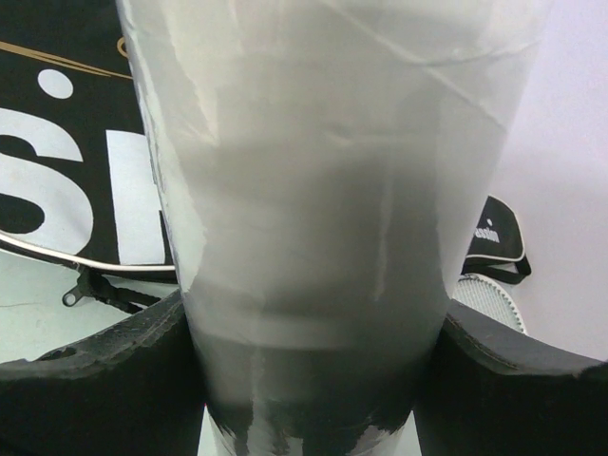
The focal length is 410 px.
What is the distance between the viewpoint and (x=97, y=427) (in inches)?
2.46

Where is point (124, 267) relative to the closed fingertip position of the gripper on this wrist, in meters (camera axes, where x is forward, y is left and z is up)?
(0.098, 0.109, -0.006)

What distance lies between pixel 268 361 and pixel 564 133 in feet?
2.118

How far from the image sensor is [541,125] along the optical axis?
0.599 meters

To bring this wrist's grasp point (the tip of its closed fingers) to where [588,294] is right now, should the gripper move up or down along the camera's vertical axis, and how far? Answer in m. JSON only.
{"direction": "down", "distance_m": 0.073}

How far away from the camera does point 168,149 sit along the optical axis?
62 mm

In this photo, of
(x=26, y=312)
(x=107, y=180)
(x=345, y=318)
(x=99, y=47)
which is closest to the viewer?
(x=345, y=318)

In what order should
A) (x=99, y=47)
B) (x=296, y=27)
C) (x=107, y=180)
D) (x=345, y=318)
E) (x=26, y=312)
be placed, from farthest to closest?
(x=99, y=47) > (x=107, y=180) > (x=26, y=312) > (x=345, y=318) > (x=296, y=27)

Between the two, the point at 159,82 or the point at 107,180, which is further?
the point at 107,180

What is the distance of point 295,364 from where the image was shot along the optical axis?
0.252 feet

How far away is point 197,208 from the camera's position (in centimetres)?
6.5

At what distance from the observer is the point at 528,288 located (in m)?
0.606

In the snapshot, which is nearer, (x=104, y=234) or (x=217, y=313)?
(x=217, y=313)

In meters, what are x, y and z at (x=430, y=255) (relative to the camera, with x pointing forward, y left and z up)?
(0.071, -0.022, -0.005)

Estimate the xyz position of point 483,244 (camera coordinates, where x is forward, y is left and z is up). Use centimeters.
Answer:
(53.5, -23.6, -2.2)

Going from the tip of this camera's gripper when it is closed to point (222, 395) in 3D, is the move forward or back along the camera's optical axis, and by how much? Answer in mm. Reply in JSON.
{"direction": "back", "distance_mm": 55}

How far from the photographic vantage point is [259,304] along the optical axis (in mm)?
70

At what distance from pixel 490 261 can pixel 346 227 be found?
1.788ft

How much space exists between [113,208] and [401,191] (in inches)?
9.51

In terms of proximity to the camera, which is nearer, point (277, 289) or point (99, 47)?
point (277, 289)

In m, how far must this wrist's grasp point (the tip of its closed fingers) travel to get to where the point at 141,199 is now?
0.171

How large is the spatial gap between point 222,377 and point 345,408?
0.089 feet

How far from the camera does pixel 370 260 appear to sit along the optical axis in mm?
65

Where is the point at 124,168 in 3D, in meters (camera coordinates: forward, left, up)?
(0.278, 0.121, 0.040)

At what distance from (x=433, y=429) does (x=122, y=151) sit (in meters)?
0.261

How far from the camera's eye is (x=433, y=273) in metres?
0.074

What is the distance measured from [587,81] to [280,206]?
26.18 inches
